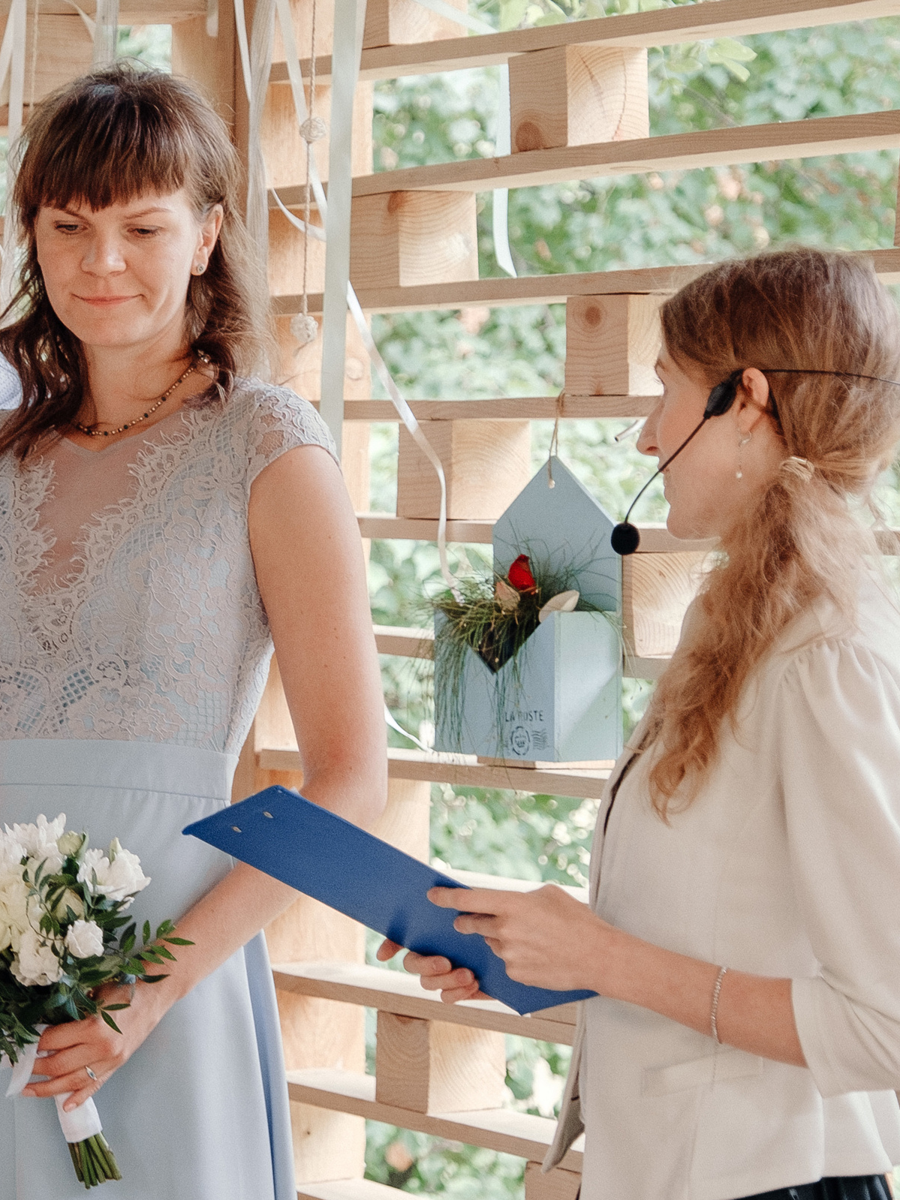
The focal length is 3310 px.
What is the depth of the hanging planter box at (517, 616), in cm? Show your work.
Opposite edges: (551, 458), (555, 762)
Physical size ≈ 29.3 cm
Size in pixels = √((555 − 551)² + (762 − 458)²) = 304 px
Depth = focal length × physical size / size in pixels = 3310 × 29.3 / 304 = 319.0 cm
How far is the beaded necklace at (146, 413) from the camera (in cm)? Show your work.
Opposite edges: (77, 430), (200, 360)
Physical size ≈ 12.3 cm
Size in pixels = √((200 − 77)² + (430 − 360)²) = 142 px
Depth = focal length × physical size / size in pixels = 3310 × 12.3 / 142 = 286.7 cm
